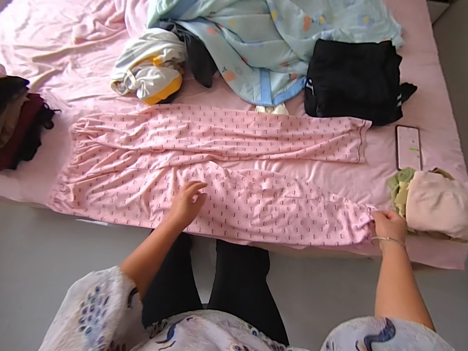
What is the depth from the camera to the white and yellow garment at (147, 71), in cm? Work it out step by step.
Edge pixels: (151, 28), (150, 105)
Real size across the line of sight ≈ 24.4 cm
Size in pixels = √((151 − 150)² + (105 − 28)²) = 77 px
Focal length ≈ 210 px
Distance = focal length × real size ÷ size in pixels = 210 × 24.4 ÷ 77 = 66.5 cm
